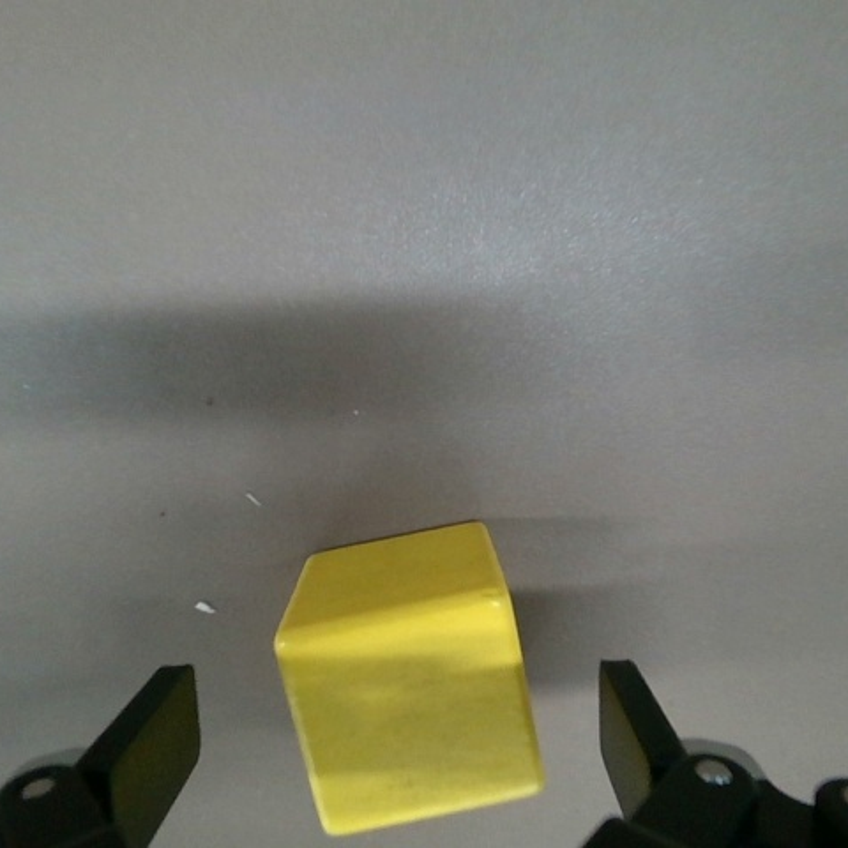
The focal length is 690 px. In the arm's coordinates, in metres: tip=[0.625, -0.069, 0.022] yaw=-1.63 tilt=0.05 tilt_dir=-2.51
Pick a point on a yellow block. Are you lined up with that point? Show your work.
Yellow block: pixel (405, 698)
Where the gripper would land: (399, 675)
Error right in the picture ≈ 0.002 m
Error up in the picture ≈ 0.004 m
Picture right, in the arm's axes = (cos(yaw), sin(yaw)) = (cos(-1.63), sin(-1.63)) = (-0.059, -0.998)
Picture up, in the arm's axes = (-sin(yaw), cos(yaw)) = (0.998, -0.059)
Move = error right × picture right + error up × picture up = 0.002 × (-0.059, -0.998) + 0.004 × (0.998, -0.059) = (0.004, -0.002) m
Target = tip + move = (0.625, -0.069) + (0.004, -0.002) = (0.629, -0.071) m
Distance to move = √(0.004² + (-0.002)²) = 0.004 m
Lined up (within 0.02 m)? 0.004 < 0.02, so yes
